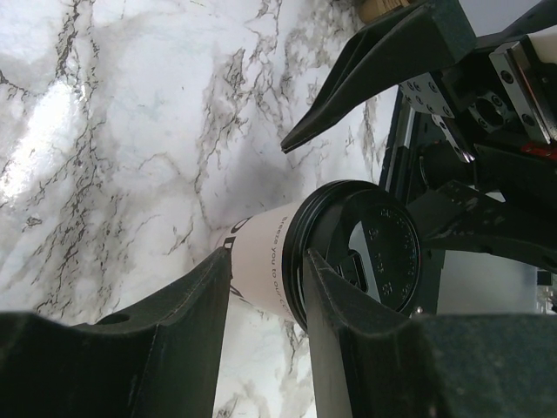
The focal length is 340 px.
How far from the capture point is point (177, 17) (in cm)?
25.6

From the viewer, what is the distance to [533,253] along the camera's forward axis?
0.525ft

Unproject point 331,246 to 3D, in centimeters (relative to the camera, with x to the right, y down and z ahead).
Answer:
(2.3, 1.5, 15.8)

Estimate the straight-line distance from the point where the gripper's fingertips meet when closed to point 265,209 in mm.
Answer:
141

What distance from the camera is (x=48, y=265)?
0.620 ft

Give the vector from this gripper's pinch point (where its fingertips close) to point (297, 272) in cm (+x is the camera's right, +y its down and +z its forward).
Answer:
(1.4, 0.8, 0.9)

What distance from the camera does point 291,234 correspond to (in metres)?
0.162

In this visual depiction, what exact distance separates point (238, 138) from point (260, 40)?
3.93 inches

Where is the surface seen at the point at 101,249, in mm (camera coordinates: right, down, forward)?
(-110, 22, 207)

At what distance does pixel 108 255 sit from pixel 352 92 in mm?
170

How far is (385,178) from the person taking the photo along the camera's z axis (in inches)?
15.96

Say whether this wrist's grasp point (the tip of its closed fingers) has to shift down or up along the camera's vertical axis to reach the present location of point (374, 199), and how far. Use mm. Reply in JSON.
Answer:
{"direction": "up", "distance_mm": 26}

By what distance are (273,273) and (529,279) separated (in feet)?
2.382

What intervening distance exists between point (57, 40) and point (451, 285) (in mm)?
503

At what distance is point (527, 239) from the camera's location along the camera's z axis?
0.521 feet

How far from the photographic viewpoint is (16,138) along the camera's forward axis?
7.33 inches

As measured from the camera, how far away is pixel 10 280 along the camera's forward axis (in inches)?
7.01

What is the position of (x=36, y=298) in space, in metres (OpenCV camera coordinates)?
(-0.133, 0.046, 0.184)

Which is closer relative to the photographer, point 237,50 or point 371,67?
point 371,67

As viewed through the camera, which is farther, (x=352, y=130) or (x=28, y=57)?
(x=352, y=130)

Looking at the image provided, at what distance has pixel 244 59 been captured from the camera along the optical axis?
29.2 centimetres

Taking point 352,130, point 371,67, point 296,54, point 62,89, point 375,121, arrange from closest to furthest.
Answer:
point 371,67 < point 62,89 < point 296,54 < point 352,130 < point 375,121

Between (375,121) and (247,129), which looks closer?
(247,129)

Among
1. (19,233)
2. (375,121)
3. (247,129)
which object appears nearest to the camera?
(19,233)

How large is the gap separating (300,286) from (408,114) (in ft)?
1.211

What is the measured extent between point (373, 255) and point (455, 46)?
0.099 metres

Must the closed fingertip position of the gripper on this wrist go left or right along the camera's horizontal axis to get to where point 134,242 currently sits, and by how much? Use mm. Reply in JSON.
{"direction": "left", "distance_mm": 88}
